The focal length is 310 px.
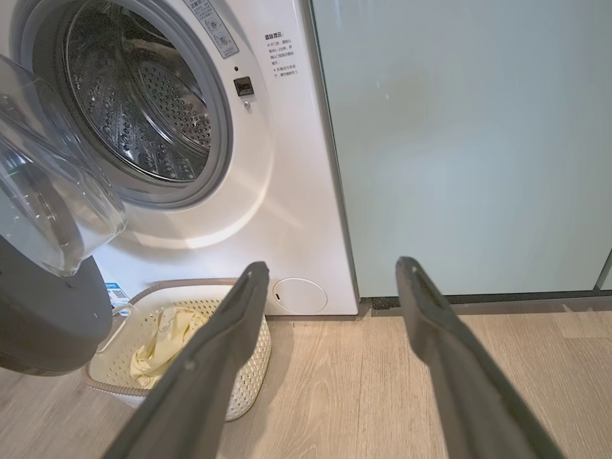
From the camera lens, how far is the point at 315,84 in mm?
388

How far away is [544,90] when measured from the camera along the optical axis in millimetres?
345

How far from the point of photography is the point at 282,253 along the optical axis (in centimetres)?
57.5

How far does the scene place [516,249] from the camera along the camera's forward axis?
0.48 m

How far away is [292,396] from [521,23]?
0.64 meters

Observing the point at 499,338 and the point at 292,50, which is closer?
the point at 292,50

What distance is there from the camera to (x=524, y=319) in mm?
587

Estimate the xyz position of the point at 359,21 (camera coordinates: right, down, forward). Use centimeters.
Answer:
(5.9, -23.1, 33.8)

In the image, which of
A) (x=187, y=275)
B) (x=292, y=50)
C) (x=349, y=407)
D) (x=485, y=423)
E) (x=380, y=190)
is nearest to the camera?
(x=485, y=423)

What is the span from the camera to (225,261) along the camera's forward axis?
2.024 feet

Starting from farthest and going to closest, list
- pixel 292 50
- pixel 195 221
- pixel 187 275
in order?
pixel 187 275 > pixel 195 221 > pixel 292 50

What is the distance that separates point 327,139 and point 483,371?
40.0 centimetres

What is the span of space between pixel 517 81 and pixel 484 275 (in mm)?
323

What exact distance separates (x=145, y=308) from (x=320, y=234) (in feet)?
1.33

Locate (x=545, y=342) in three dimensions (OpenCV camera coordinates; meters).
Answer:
(0.447, 0.212, 0.540)

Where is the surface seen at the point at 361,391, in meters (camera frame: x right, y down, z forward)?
(0.097, 0.283, 0.540)

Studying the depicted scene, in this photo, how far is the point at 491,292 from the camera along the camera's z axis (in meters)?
0.55

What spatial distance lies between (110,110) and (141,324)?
0.41 meters

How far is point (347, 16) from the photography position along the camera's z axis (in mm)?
338

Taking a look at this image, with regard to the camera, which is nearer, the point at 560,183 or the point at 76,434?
the point at 560,183

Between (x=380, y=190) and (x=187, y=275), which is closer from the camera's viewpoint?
(x=380, y=190)

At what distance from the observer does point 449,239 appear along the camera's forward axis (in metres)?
0.49

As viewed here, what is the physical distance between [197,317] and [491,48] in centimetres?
67.6
